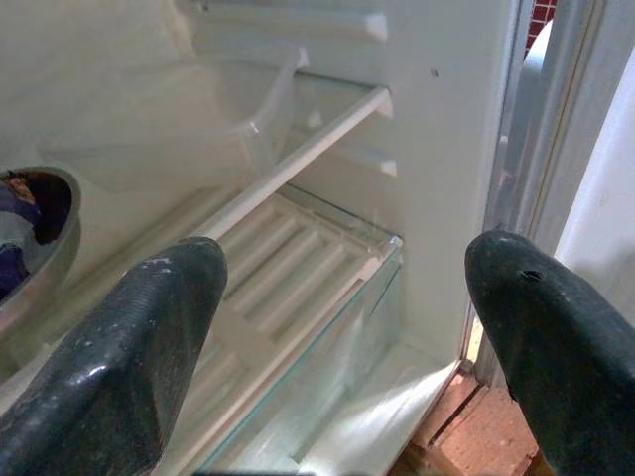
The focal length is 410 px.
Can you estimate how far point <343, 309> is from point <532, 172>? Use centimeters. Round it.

Roughly 22 centimetres.

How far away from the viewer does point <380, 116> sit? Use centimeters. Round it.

Roughly 34 centimetres.

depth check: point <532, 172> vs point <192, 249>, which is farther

Point <532, 172>.

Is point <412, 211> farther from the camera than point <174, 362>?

Yes.

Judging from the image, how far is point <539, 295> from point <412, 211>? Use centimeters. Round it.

Roughly 34 centimetres.

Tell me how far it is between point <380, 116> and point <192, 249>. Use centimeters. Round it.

Roughly 28 centimetres.

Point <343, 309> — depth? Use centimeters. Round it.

Roughly 41 centimetres.

